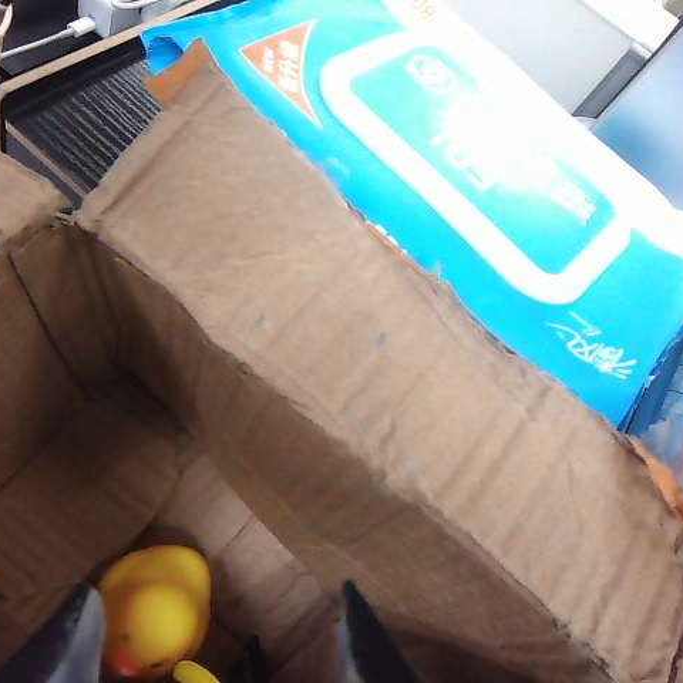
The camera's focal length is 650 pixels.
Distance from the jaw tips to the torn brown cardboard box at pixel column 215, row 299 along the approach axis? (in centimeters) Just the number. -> 8.8
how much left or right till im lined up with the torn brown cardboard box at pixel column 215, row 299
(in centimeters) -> left 1.1
